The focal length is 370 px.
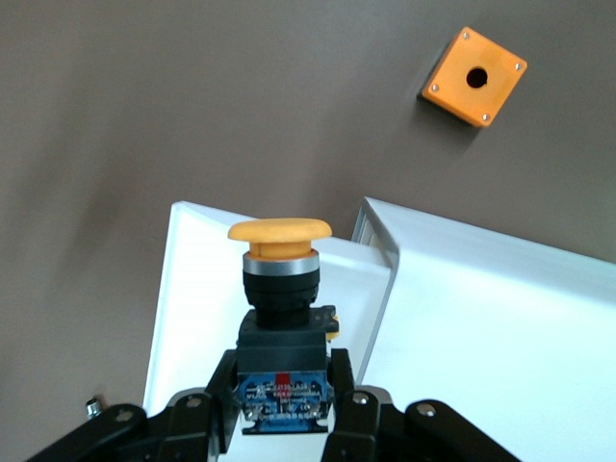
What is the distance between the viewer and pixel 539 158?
0.464 m

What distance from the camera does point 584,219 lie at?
0.479 metres

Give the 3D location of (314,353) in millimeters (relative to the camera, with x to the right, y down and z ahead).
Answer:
(2, 44, 136)

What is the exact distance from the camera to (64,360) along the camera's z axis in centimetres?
58.3

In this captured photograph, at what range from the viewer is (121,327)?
1.840ft

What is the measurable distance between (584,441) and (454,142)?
33.5cm

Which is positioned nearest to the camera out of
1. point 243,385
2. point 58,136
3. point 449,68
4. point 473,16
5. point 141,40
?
point 243,385

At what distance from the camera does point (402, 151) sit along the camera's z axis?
1.549 feet

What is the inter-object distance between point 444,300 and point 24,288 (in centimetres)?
61.4

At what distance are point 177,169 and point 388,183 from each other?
28.0 cm

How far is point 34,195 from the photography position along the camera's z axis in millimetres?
520

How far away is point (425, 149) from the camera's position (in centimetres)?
46.9

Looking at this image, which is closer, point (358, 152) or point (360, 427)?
point (360, 427)

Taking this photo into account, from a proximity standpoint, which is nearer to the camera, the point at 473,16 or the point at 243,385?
the point at 243,385

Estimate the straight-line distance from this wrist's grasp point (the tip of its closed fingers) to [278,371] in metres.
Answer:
0.030

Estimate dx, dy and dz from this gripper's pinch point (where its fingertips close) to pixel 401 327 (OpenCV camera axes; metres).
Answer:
(0.065, -0.003, 0.058)

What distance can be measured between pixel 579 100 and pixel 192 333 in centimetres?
50.5

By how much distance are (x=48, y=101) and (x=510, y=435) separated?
616 mm

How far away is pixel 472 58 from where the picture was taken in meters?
0.384

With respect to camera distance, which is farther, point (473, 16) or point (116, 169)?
point (116, 169)

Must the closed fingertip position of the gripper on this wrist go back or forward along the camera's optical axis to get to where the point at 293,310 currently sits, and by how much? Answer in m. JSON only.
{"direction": "back", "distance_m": 0.022}

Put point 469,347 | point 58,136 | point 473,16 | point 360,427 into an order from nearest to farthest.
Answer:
point 360,427
point 469,347
point 473,16
point 58,136

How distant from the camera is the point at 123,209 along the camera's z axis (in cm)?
51.6

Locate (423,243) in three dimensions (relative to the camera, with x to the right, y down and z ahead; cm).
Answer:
(7.7, 0.7, 25.3)

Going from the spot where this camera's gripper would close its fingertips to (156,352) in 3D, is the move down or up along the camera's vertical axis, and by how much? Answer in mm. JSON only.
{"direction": "down", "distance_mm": 41}

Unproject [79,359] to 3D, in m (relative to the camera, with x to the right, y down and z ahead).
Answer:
(-0.363, 0.200, 0.580)

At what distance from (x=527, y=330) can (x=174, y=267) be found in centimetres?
24.5
